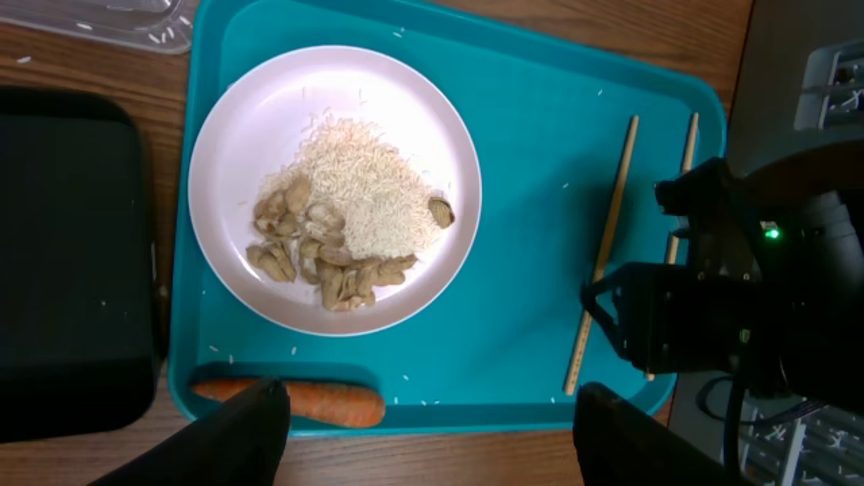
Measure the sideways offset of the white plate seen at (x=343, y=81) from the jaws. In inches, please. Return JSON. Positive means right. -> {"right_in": -2.3}
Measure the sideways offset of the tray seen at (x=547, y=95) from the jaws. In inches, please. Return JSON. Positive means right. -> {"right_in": 3.4}
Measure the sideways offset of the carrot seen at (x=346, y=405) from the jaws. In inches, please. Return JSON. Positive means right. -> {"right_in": -2.3}
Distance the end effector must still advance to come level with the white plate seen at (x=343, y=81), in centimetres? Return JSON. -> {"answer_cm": 23.0}
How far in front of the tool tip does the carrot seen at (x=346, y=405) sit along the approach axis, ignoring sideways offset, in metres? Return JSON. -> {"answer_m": 0.151}
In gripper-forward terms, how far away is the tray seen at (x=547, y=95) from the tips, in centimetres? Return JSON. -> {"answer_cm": 27.8}
